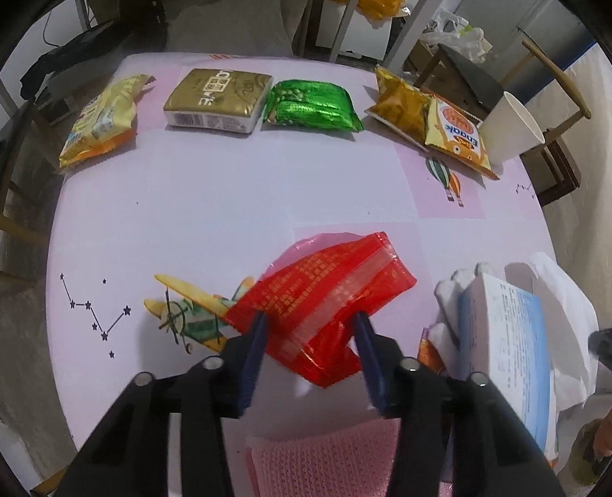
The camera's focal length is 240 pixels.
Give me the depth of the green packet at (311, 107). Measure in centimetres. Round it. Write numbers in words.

Sixteen centimetres.

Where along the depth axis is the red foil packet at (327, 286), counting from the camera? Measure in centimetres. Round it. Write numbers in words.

Twelve centimetres.

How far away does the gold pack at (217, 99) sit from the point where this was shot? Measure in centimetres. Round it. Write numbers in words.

Fourteen centimetres.

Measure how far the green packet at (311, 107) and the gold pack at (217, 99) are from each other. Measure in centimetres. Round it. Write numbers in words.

Seven centimetres.

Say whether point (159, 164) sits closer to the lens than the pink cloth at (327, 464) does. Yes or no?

No.

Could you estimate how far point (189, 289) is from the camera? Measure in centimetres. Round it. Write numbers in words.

Thirteen centimetres.

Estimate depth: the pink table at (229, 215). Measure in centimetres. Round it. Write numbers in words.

Fourteen centimetres.

